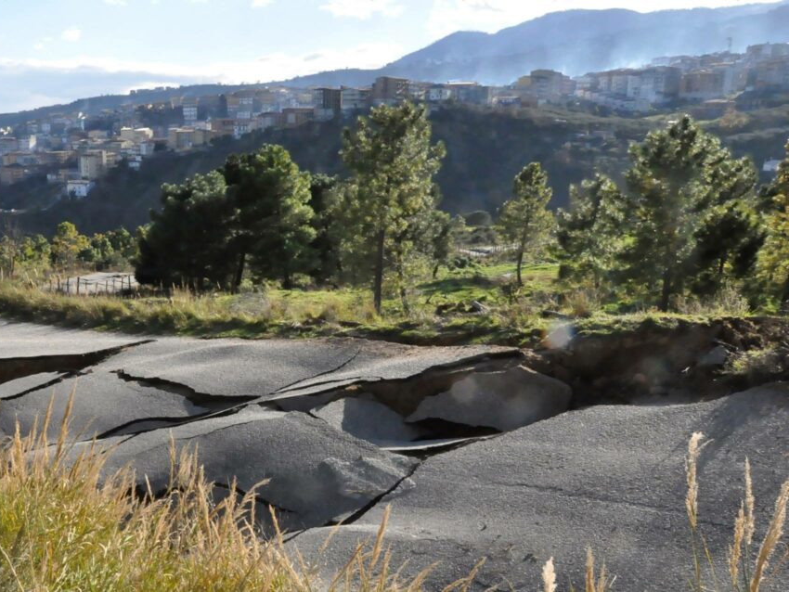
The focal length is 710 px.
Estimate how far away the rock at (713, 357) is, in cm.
556.6
